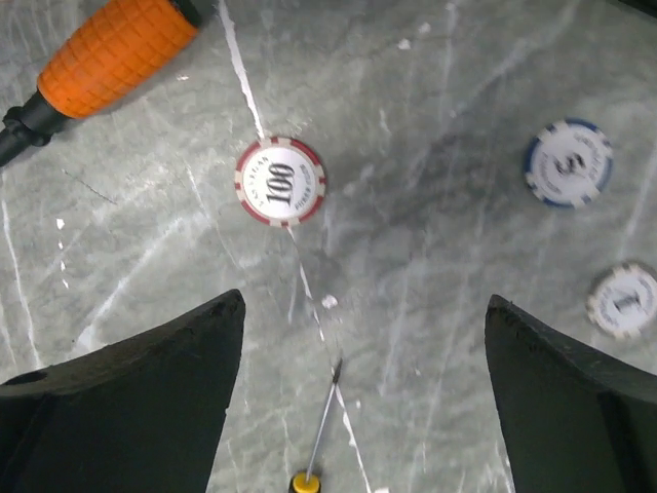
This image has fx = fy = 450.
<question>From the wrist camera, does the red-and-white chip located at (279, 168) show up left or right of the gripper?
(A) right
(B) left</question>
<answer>B</answer>
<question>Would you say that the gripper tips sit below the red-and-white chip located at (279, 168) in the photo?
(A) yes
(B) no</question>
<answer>A</answer>
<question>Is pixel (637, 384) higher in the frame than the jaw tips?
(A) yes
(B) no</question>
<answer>B</answer>
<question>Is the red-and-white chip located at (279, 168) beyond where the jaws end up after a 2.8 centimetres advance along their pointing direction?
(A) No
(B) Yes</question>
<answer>B</answer>
